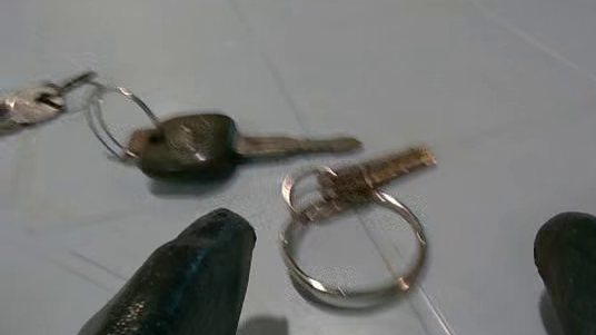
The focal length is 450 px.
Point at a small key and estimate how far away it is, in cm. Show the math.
Pixel: (191, 146)
Opposite edges: (127, 150), (358, 140)
Size in pixels = √((358 − 127)² + (150 − 140)²) = 231 px
Actual size ≈ 9.3 cm
Depth = focal length × actual size / size in pixels = 450 × 9.3 / 231 = 18.1 cm
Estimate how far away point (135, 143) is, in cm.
18.3
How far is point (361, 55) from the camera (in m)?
0.23
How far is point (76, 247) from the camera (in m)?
0.15
